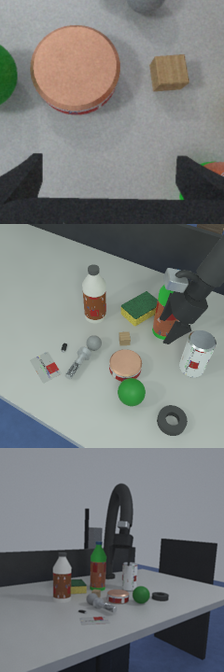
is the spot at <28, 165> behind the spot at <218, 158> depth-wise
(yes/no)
no

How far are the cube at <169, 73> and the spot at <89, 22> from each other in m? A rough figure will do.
0.11 metres

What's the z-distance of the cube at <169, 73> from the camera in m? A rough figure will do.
0.26 metres

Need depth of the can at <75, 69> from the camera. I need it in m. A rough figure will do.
0.25 metres

